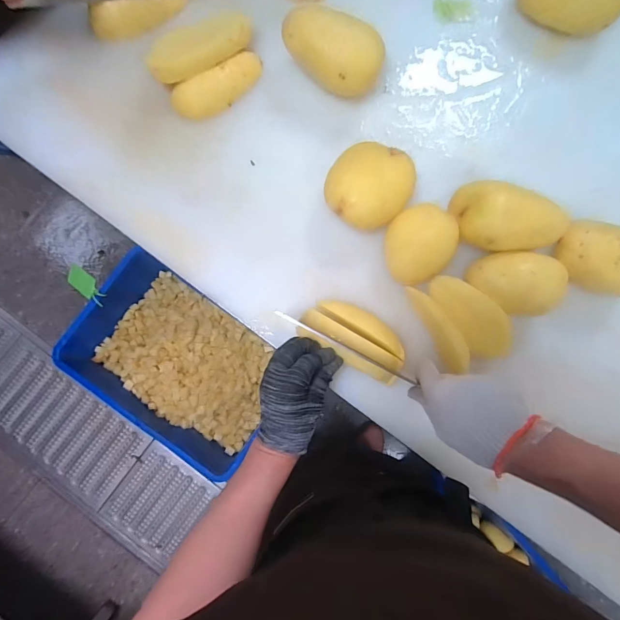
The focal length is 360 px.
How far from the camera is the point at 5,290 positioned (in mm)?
1444

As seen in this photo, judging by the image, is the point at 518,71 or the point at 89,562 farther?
the point at 89,562

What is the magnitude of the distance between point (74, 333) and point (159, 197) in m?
0.848

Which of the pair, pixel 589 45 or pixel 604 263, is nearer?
pixel 604 263

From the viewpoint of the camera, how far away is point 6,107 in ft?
1.589

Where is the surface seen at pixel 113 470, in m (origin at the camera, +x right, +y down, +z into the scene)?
(-0.719, 0.591, 1.329)

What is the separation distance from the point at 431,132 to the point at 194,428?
3.549ft

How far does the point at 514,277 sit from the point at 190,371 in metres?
0.972

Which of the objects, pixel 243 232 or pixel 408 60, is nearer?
pixel 243 232

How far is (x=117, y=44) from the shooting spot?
501 millimetres

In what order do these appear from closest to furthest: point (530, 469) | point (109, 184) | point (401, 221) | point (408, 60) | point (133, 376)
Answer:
point (530, 469) < point (401, 221) < point (109, 184) < point (408, 60) < point (133, 376)

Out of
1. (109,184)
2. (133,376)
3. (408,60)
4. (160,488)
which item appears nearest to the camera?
(109,184)

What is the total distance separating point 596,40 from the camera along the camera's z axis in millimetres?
530

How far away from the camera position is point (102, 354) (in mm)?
1239

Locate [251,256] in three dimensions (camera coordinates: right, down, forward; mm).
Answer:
(-75, -69, 474)

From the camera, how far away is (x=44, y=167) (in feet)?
1.593

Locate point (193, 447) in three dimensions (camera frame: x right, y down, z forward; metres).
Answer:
(-0.380, 0.450, 1.180)

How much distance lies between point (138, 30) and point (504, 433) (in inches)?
25.83

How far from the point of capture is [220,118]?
1.636 ft

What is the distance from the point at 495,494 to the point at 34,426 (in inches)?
62.71

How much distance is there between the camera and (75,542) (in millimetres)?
1344

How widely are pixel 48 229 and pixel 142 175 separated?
1258 millimetres

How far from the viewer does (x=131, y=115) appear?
0.496m
